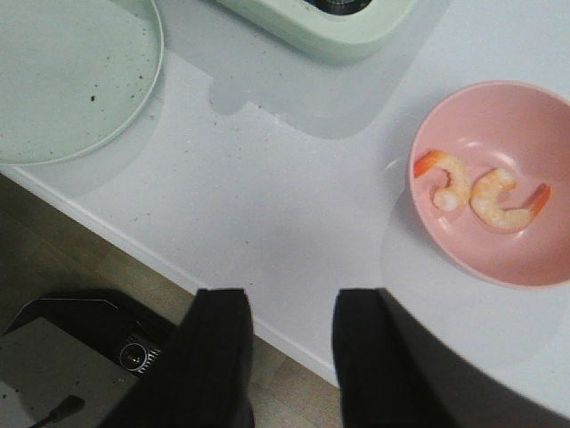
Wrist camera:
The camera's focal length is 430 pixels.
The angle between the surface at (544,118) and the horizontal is 61°.
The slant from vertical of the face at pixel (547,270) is 24°.
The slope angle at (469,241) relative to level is 4°.
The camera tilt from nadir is 15°.
